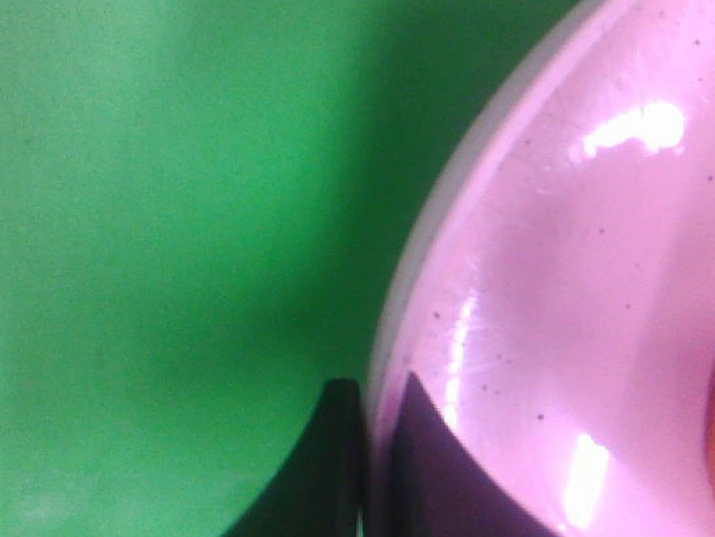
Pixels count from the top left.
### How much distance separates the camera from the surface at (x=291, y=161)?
~11.9 cm

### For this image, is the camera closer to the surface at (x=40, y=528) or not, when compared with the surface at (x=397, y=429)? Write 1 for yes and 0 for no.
0

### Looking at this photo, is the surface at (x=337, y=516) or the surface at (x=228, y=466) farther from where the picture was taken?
The surface at (x=228, y=466)

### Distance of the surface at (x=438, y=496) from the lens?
~8.0 cm

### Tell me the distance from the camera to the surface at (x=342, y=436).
~9.4 cm

